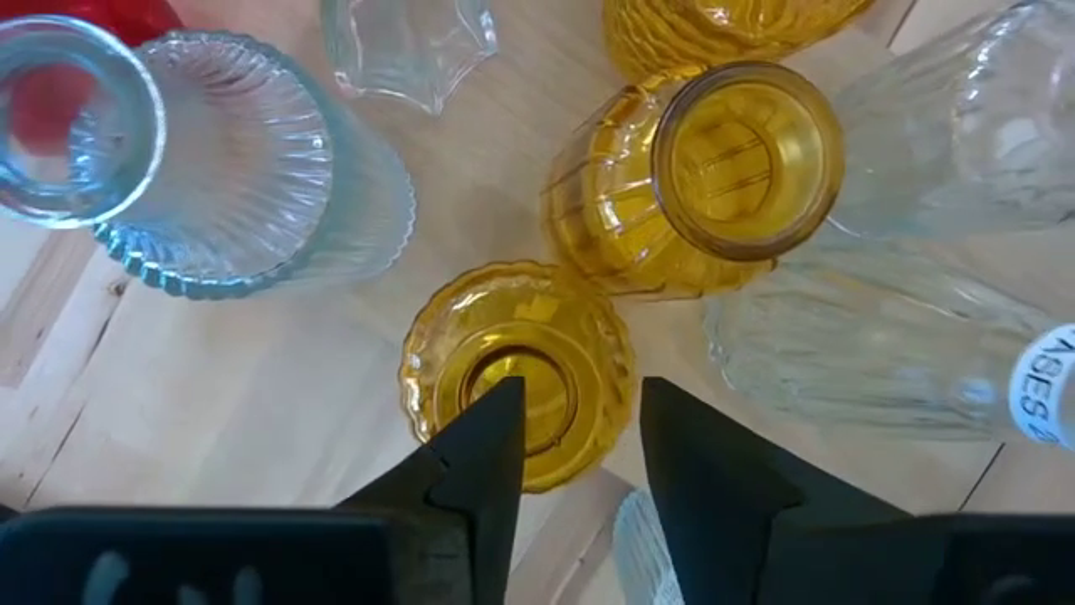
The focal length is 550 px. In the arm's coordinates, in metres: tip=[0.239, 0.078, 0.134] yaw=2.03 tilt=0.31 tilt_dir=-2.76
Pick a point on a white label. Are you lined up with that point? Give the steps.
White label: pixel (1035, 385)
Going straight down, the gripper lands at: (586, 393)
Gap right in the picture ≈ 0.080 m
Gap up in the picture ≈ 0.005 m
Picture right, in the arm's axes = (cos(yaw), sin(yaw)) = (cos(2.03), sin(2.03)) = (-0.443, 0.896)
Picture up, in the arm's axes = (-sin(yaw), cos(yaw)) = (-0.896, -0.443)
Move = gap right × picture right + gap up × picture up = 0.080 × (-0.443, 0.896) + 0.005 × (-0.896, -0.443) = (-0.040, 0.069) m
Target = tip + move = (0.239, 0.078) + (-0.040, 0.069) = (0.199, 0.147) m
Distance to move = √((-0.040)² + 0.069²) = 0.080 m
Lined up (within 0.02 m)? 0.080 ≥ 0.02, so no
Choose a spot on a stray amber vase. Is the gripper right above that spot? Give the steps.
Stray amber vase: pixel (513, 321)
Going straight down, the gripper lands at: (586, 393)
Gap right in the picture ≈ -0.016 m
Gap up in the picture ≈ 0.016 m
Picture right, in the arm's axes = (cos(yaw), sin(yaw)) = (cos(2.03), sin(2.03)) = (-0.443, 0.896)
Picture up, in the arm's axes = (-sin(yaw), cos(yaw)) = (-0.896, -0.443)
Move = gap right × picture right + gap up × picture up = -0.016 × (-0.443, 0.896) + 0.016 × (-0.896, -0.443) = (-0.007, -0.021) m
Target = tip + move = (0.239, 0.078) + (-0.007, -0.021) = (0.232, 0.057) m
Distance to move = √((-0.007)² + (-0.021)²) = 0.022 m
Lined up (within 0.02 m)? 0.022 ≥ 0.02, so no
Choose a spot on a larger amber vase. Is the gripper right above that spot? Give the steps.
Larger amber vase: pixel (665, 34)
Going straight down, the gripper lands at: (586, 393)
Gap right in the picture ≈ 0.026 m
Gap up in the picture ≈ 0.092 m
Picture right, in the arm's axes = (cos(yaw), sin(yaw)) = (cos(2.03), sin(2.03)) = (-0.443, 0.896)
Picture up, in the arm's axes = (-sin(yaw), cos(yaw)) = (-0.896, -0.443)
Move = gap right × picture right + gap up × picture up = 0.026 × (-0.443, 0.896) + 0.092 × (-0.896, -0.443) = (-0.094, -0.017) m
Target = tip + move = (0.239, 0.078) + (-0.094, -0.017) = (0.145, 0.061) m
Distance to move = √((-0.094)² + (-0.017)²) = 0.096 m
Lined up (within 0.02 m)? 0.096 ≥ 0.02, so no
